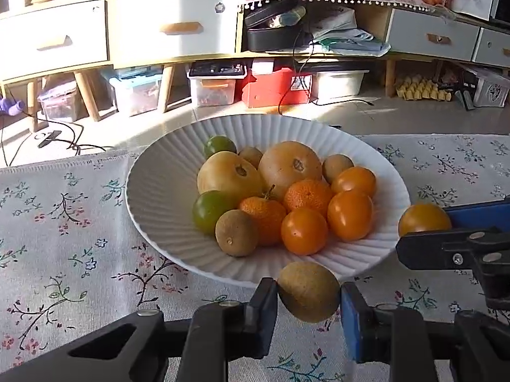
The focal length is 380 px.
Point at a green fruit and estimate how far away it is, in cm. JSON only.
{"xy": [211, 205], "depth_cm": 23.6}
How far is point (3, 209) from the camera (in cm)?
24.2
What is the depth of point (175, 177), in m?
0.28
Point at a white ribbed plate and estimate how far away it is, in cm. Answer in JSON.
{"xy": [161, 184], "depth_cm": 26.1}
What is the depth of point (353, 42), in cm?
113.9
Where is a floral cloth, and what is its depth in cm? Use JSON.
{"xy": [38, 257], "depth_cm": 21.5}
